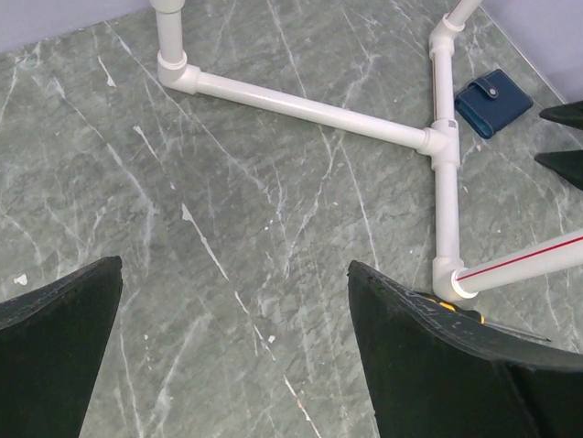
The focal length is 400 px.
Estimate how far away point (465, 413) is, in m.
0.07
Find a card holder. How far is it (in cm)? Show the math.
Location: (491, 103)
Opposite edges: (473, 80), (509, 123)
Apparent size = √((509 - 473)² + (123 - 80)²) = 56 px
True size ≈ 7.9 cm
Depth = focal length × true size / apparent size = 400 × 7.9 / 56 = 56.4 cm
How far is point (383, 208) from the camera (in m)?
0.49
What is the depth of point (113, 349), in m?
0.39
